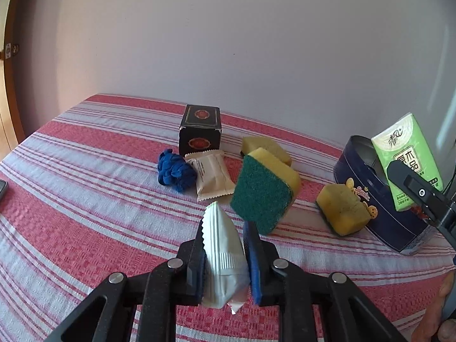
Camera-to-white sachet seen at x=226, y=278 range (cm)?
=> Looks like 8 centimetres.
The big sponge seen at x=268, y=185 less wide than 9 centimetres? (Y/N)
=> Y
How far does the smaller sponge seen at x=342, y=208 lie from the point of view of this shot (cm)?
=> That's 20 centimetres.
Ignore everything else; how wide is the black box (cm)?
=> 5 centimetres, roughly.
